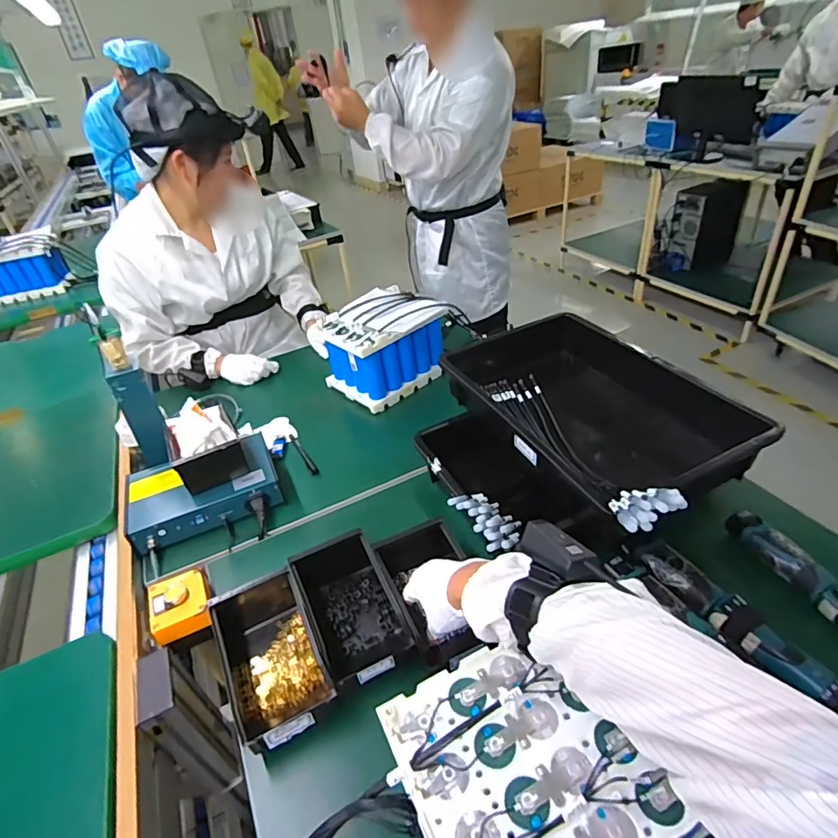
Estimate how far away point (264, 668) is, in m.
0.560
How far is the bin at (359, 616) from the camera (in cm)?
61.9
